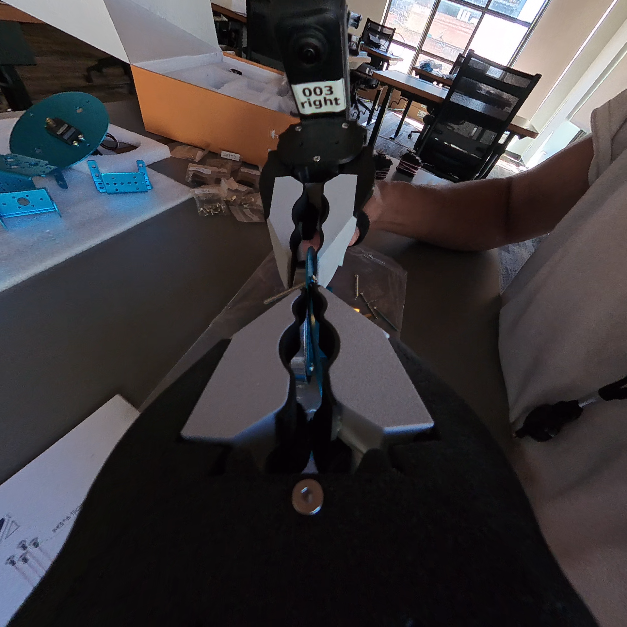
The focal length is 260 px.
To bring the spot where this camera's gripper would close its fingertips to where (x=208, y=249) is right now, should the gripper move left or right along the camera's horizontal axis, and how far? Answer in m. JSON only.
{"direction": "left", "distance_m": 0.120}

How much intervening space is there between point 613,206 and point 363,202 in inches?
9.08

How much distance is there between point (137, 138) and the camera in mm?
387

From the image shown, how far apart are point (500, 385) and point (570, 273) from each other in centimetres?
12.7

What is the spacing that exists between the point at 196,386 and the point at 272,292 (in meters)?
0.210

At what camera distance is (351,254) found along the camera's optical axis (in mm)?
360

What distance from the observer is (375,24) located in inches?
140.33

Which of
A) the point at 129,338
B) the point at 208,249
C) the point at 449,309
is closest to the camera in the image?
the point at 129,338

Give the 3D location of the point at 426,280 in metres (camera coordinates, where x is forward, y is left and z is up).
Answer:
(0.364, -0.156, 0.045)

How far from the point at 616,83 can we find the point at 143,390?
5465 mm

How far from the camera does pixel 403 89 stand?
187.6 cm

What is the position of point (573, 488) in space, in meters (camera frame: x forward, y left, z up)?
(0.194, -0.192, -0.129)

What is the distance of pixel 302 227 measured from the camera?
0.236m

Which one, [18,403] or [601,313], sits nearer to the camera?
[18,403]

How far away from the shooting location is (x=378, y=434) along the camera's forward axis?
6.5cm

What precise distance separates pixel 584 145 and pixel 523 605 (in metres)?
0.453

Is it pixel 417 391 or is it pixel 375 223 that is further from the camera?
pixel 375 223

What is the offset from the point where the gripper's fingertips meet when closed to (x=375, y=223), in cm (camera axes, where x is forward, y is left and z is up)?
(20.1, -8.3, 10.7)

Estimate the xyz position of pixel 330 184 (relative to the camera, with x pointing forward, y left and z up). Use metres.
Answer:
(0.204, -0.013, 0.100)

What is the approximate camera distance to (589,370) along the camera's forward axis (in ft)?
0.688

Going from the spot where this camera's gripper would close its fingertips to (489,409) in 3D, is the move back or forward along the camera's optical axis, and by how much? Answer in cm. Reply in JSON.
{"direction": "forward", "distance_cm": 10.0}

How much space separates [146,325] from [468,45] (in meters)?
6.538

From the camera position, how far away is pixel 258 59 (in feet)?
6.372

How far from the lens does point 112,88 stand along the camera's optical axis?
7.608ft

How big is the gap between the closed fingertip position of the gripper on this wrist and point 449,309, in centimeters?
25.2

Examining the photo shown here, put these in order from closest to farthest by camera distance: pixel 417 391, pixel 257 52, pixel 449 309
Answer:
pixel 417 391, pixel 449 309, pixel 257 52

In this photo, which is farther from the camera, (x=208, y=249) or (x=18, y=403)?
(x=208, y=249)
